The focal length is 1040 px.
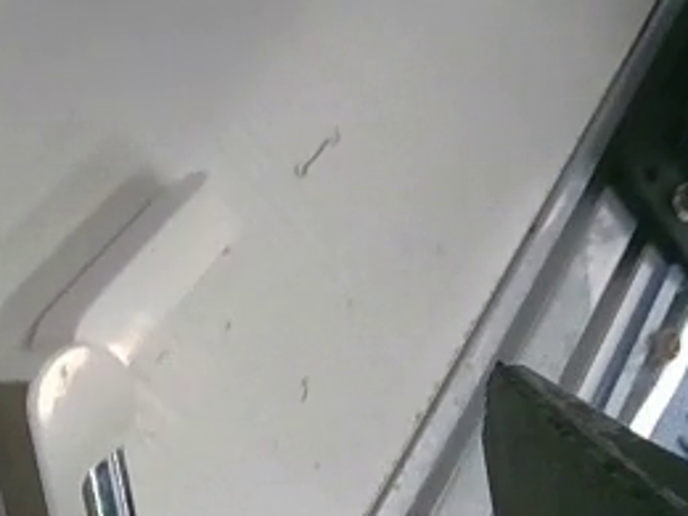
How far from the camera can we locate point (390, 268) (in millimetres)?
311

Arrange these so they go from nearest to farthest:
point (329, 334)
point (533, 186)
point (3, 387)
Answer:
1. point (3, 387)
2. point (329, 334)
3. point (533, 186)

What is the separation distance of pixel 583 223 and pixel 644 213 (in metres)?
0.03

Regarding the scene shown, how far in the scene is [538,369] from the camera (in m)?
0.35

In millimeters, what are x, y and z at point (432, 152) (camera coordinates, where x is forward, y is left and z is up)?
(327, -27, 33)

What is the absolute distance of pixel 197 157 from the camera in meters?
0.27

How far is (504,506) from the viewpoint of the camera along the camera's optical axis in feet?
0.46

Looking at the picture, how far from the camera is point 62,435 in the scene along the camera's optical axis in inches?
8.43

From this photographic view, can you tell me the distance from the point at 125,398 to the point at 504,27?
0.640 ft

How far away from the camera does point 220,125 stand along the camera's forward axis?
277mm

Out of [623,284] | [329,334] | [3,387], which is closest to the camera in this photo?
[3,387]

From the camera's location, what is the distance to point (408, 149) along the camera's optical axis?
321mm

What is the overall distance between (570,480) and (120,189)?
0.551 ft

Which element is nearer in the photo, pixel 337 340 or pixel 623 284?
pixel 337 340

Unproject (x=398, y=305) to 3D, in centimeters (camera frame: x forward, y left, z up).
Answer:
(31.2, -1.5, -1.4)

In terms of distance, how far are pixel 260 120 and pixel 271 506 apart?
0.343 feet

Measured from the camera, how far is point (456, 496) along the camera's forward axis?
0.33 m

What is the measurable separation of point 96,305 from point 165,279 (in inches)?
0.82

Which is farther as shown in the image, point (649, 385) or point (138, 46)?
point (649, 385)

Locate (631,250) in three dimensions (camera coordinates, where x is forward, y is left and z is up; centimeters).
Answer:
(39.3, -10.3, 0.3)

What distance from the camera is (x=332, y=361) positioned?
294mm

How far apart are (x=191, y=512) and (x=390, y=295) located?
89mm

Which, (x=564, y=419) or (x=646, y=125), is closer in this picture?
(x=564, y=419)
